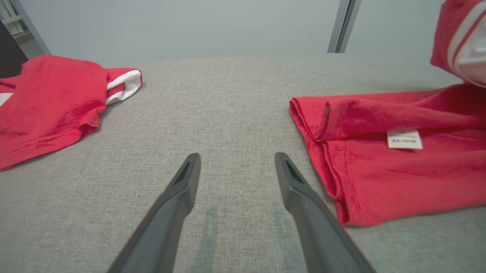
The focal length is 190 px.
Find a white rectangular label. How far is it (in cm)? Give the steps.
Pixel: (404, 138)
Edge pixels: (387, 139), (420, 139)
Size in the image = 420 - 387 = 33 px
True size: about 2.7 cm
Depth = focal length * true size / size in the image = 190 * 2.7 / 33 = 15.5 cm
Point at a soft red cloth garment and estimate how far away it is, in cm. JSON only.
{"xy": [54, 99], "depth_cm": 19.9}
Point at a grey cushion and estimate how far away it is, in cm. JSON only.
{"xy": [208, 106], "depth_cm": 22.3}
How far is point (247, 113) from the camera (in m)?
0.210
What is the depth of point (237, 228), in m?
0.128
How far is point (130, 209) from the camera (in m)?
0.140
